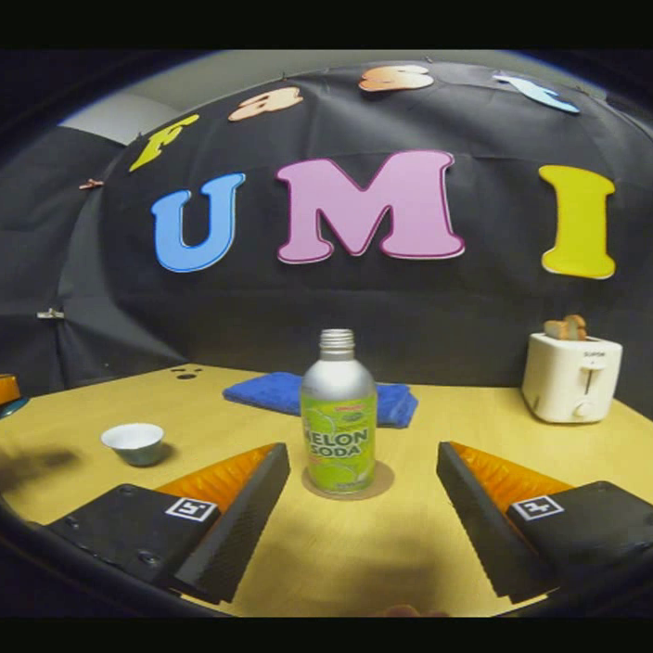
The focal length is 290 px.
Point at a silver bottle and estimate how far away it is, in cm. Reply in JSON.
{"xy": [339, 423], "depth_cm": 25.5}
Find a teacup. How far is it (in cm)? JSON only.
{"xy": [132, 441], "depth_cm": 29.4}
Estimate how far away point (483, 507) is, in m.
0.086
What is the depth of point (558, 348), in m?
0.362
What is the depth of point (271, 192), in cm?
56.6
